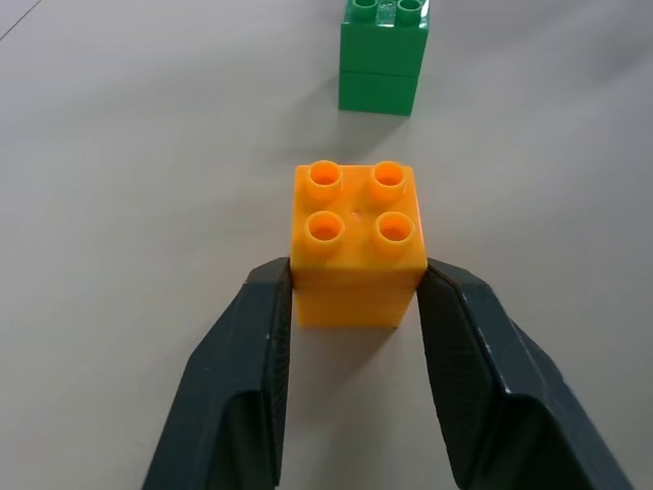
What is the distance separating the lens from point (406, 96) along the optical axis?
0.161 m

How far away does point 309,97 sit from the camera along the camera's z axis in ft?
0.584

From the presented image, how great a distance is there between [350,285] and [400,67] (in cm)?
9.7

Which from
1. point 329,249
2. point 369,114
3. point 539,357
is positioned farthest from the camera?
point 369,114

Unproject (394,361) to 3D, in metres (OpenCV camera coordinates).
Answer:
(0.018, 0.030, 0.105)

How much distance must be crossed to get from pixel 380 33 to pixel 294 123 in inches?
1.94

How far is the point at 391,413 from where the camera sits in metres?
0.100

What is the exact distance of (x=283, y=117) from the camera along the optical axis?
17.2 cm

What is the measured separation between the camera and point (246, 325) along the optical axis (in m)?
0.068

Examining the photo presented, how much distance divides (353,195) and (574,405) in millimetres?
62

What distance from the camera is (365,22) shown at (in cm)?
14.2

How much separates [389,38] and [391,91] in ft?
0.073

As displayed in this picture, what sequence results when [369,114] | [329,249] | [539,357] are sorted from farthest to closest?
[369,114]
[329,249]
[539,357]

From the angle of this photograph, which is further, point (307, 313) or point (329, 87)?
point (329, 87)

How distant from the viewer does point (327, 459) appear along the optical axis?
0.097 m

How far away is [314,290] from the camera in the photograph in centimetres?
10.0

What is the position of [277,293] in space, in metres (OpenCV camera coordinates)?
(-0.010, 0.009, 0.079)

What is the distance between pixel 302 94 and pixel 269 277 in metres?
0.121

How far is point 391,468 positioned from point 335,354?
0.098 ft

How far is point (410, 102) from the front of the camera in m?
0.163

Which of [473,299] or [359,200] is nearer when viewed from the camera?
[473,299]

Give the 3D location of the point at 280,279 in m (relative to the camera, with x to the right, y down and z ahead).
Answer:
(-0.010, 0.007, 0.085)

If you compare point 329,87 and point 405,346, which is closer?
point 405,346
